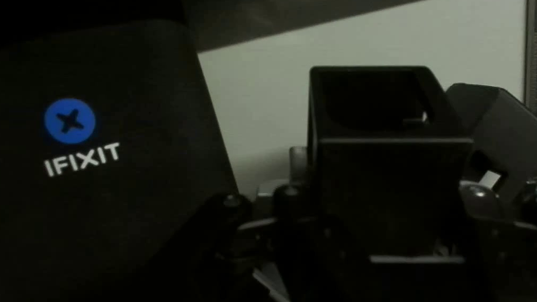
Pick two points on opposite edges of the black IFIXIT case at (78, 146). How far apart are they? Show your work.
True size ≈ 12.2 cm
Endpoints: (53, 33), (109, 286)
Size in the image = √((109 - 53)² + (286 - 33)²) = 259 px
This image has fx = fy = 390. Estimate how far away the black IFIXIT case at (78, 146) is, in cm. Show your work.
Depth = focal length × true size / size in the image = 390 × 12.2 / 259 = 18.4 cm
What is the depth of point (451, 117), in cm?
12.4
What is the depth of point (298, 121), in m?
0.225
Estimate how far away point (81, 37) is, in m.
0.169
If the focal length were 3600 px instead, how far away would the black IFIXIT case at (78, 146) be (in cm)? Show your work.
Depth = focal length × true size / size in the image = 3600 × 12.2 / 259 = 169.6 cm
